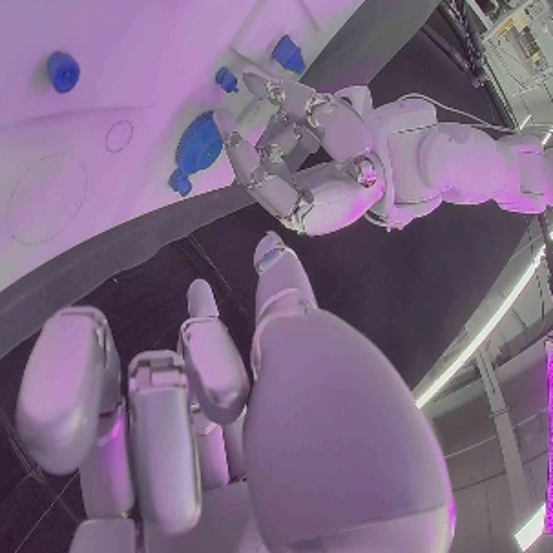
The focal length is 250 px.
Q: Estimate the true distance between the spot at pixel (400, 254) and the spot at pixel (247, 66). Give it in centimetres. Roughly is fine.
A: 106 centimetres
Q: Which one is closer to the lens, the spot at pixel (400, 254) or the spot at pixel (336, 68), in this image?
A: The spot at pixel (336, 68)
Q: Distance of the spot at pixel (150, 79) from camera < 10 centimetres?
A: No
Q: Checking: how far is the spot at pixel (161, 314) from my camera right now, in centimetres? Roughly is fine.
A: 74 centimetres
